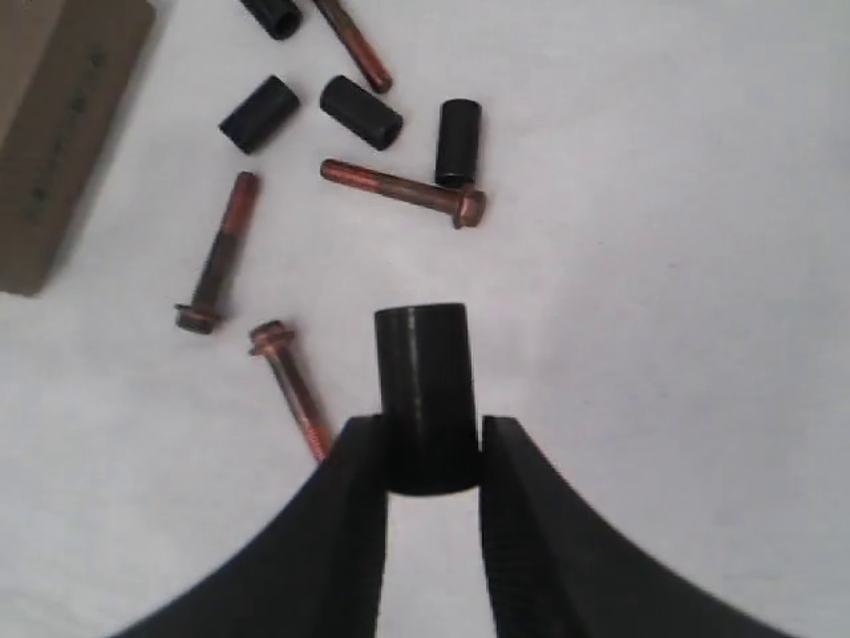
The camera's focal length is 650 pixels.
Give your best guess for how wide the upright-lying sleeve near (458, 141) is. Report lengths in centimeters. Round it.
I'd say 2 centimeters.
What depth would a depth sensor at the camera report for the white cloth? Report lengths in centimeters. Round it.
Around 27 centimeters.
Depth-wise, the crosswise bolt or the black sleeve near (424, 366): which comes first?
The black sleeve is closer to the camera.
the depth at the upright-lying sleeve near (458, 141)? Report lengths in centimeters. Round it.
Close to 28 centimeters.
